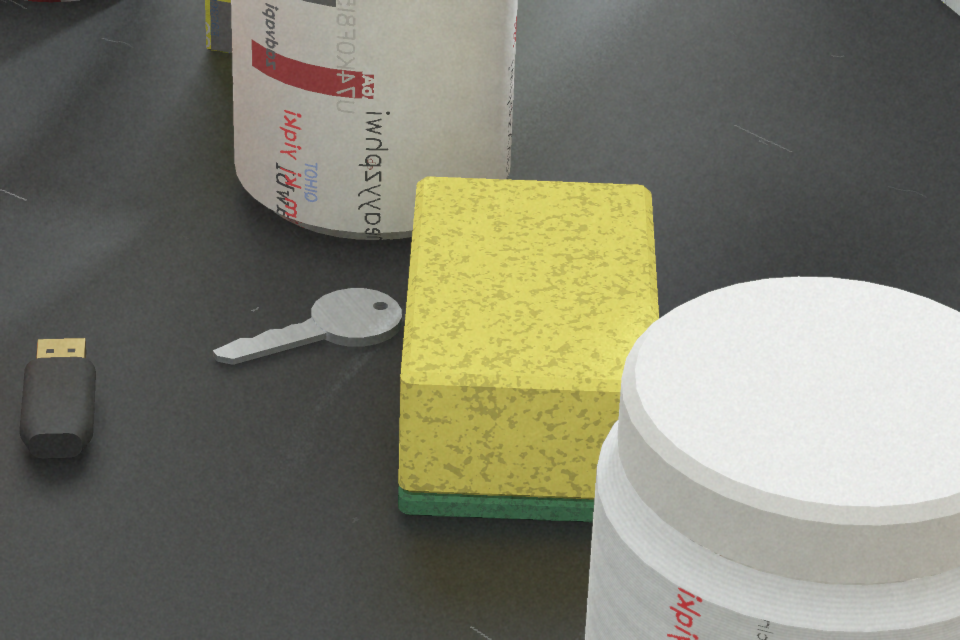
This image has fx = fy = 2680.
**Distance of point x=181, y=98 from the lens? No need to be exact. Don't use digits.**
eighty centimetres

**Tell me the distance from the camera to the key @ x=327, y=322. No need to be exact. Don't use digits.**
sixty-nine centimetres

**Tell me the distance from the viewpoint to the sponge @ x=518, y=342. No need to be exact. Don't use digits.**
sixty-two centimetres

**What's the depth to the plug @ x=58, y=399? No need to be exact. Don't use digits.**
sixty-five centimetres

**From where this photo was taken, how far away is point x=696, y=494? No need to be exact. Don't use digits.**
forty-one centimetres

